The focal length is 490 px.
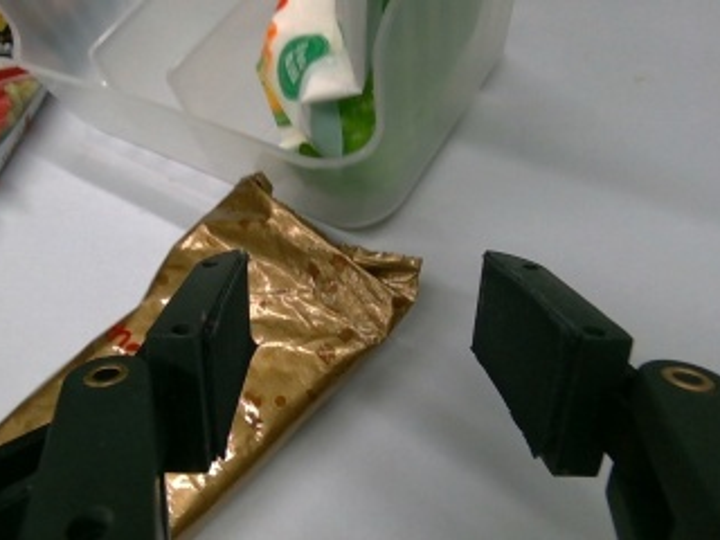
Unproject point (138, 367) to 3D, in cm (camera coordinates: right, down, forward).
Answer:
(-3.2, 1.4, 6.8)

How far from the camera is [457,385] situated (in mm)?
165

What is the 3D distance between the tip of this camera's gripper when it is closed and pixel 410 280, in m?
0.049

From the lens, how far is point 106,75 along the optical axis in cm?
20.8

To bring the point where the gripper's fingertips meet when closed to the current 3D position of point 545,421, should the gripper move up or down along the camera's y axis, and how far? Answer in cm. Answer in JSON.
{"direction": "down", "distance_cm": 1.8}

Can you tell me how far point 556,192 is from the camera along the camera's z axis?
196 millimetres

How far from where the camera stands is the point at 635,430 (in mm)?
71

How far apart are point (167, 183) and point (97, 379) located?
0.633ft

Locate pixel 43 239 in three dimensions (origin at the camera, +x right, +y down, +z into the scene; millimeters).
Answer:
(-163, -16, 239)

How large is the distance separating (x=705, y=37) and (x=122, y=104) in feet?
0.836

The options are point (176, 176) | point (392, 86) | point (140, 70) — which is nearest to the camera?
point (392, 86)

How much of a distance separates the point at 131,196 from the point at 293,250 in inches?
4.86

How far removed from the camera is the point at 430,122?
186mm

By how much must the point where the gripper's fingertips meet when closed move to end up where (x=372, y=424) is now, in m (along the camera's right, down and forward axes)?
(0.004, 0.045, 0.051)

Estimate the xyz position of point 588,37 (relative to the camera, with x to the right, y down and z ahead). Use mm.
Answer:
(105, -108, 234)

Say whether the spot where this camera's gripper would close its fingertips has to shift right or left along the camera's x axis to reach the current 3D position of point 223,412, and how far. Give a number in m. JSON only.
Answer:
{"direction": "left", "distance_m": 0.022}

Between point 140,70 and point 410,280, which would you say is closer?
point 410,280

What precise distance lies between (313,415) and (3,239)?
0.661 ft

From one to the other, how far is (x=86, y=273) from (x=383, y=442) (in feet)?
0.525

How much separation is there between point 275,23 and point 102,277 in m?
0.137

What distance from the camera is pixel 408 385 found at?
0.550ft

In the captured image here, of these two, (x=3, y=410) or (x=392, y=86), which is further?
(x=3, y=410)

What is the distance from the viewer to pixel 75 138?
10.86 inches

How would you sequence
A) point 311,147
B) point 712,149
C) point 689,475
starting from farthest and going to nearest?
point 712,149 > point 311,147 > point 689,475

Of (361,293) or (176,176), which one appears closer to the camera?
(361,293)

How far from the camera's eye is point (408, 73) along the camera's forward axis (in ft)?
0.489

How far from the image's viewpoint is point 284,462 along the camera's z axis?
0.162 m
